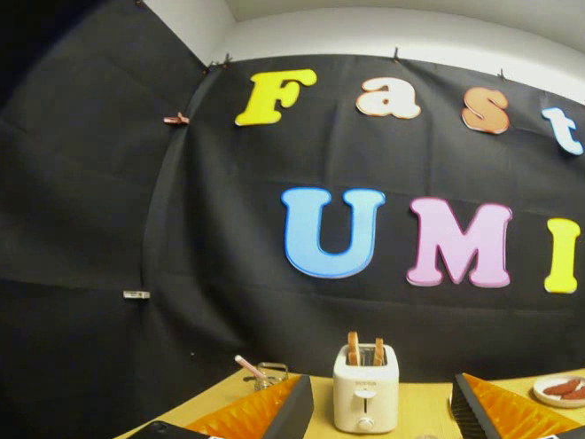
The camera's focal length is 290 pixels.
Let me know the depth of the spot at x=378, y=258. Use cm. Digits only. 80.6
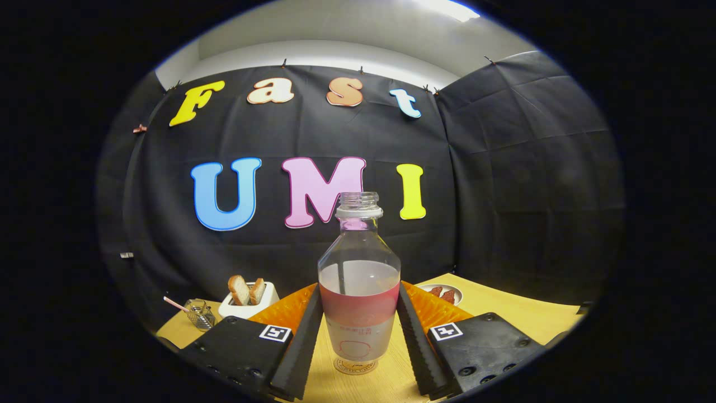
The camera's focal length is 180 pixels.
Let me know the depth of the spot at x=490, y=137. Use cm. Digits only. 81.3
